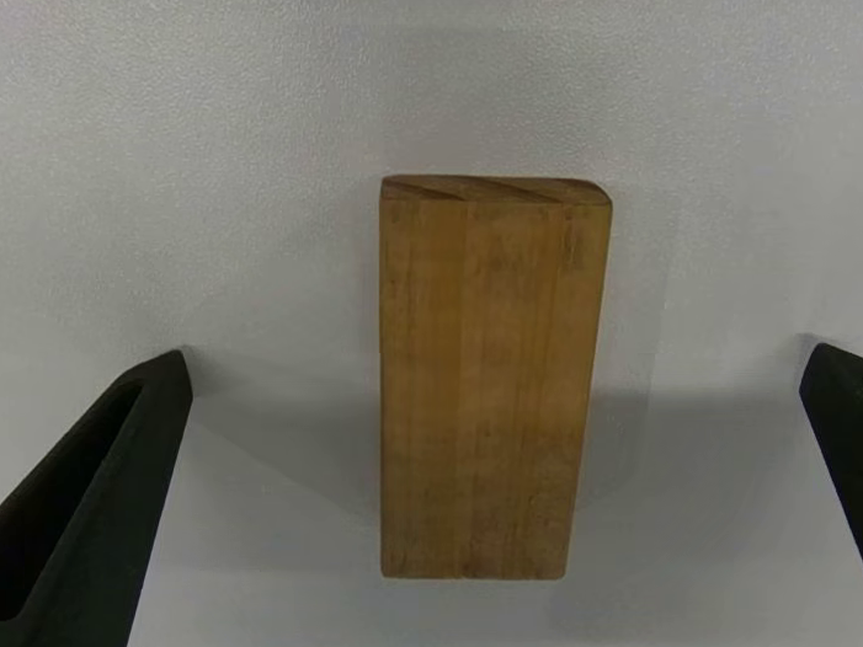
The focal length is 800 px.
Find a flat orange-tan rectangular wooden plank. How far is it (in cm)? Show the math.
Position in the image: (496, 379)
Edge pixels: (380, 376), (591, 379)
Size in the image = sqrt((591 - 380)**2 + (379 - 376)**2) = 211 px
Physical size ~ 3.6 cm
Depth = focal length * physical size / size in the image = 800 * 3.6 / 211 = 13.6 cm
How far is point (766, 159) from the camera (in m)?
0.145
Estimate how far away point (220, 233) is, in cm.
14.5
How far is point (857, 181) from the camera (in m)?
0.148
